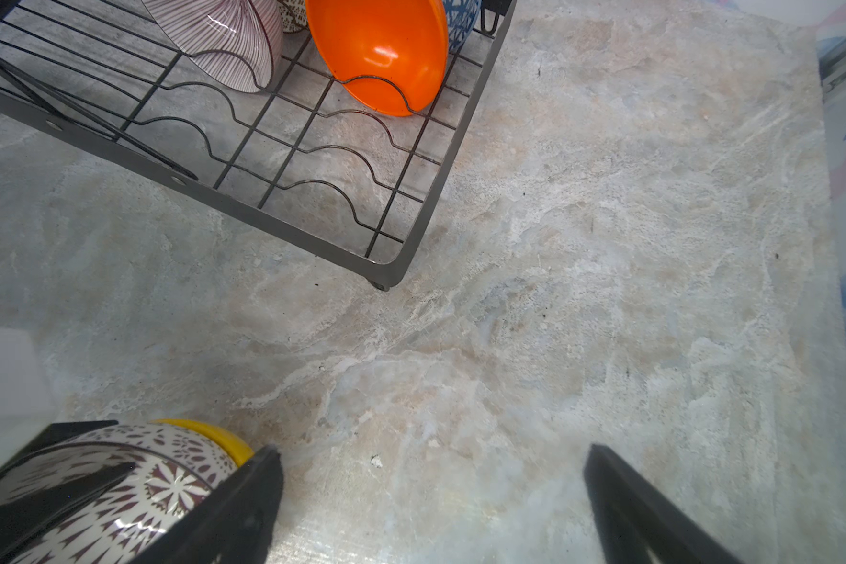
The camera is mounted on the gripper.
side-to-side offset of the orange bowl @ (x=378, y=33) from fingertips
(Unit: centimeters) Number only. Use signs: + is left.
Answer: +4.1
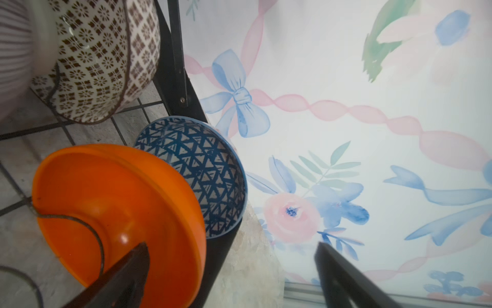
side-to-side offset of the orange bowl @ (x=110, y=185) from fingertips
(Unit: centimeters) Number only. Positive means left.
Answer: +7.8
